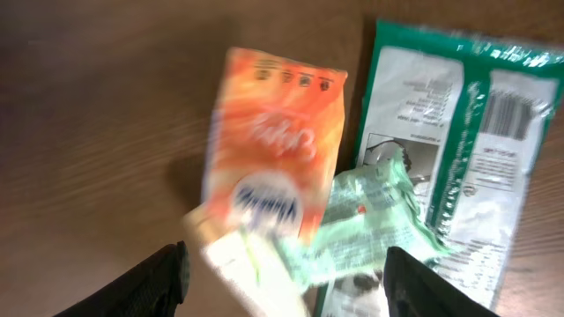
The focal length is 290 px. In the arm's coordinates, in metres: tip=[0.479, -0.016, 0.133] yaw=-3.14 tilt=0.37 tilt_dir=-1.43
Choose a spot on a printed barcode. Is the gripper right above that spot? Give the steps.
Printed barcode: pixel (508, 115)
Where the gripper would land: (283, 232)
Gap right in the picture ≈ 0.156 m
Gap up in the picture ≈ 0.060 m
Picture right, in the arm's axes = (cos(yaw), sin(yaw)) = (cos(-3.14), sin(-3.14)) = (-1.000, -0.002)
Picture up, in the arm's axes = (-sin(yaw), cos(yaw)) = (0.002, -1.000)
Move = gap right · picture right + gap up · picture up = 0.156 · (-1.000, -0.002) + 0.060 · (0.002, -1.000) = (-0.156, -0.060) m
Goal = tip + move = (0.479, -0.016) + (-0.156, -0.060) = (0.323, -0.076) m
Distance to move = √((-0.156)² + (-0.060)²) = 0.167 m
Lined up (within 0.02 m)? 0.167 ≥ 0.02, so no
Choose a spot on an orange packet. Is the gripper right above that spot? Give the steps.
Orange packet: pixel (278, 114)
Where the gripper would land: (283, 232)
Gap right in the picture ≈ -0.002 m
Gap up in the picture ≈ 0.051 m
Picture right, in the arm's axes = (cos(yaw), sin(yaw)) = (cos(-3.14), sin(-3.14)) = (-1.000, -0.002)
Picture up, in the arm's axes = (-sin(yaw), cos(yaw)) = (0.002, -1.000)
Move = gap right · picture right + gap up · picture up = -0.002 · (-1.000, -0.002) + 0.051 · (0.002, -1.000) = (0.002, -0.051) m
Goal = tip + move = (0.479, -0.016) + (0.002, -0.051) = (0.481, -0.067) m
Distance to move = √(0.002² + (-0.051)²) = 0.051 m
Lined up (within 0.02 m)? 0.051 ≥ 0.02, so no
